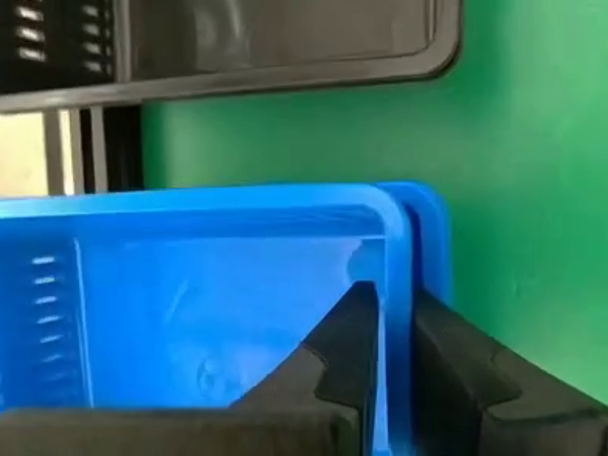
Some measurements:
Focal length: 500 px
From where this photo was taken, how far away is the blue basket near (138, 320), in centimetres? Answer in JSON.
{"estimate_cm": 19.3}

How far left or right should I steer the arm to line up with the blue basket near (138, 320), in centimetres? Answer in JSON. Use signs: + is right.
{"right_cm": -8.9}

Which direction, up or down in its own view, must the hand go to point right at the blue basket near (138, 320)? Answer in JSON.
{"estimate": "down"}

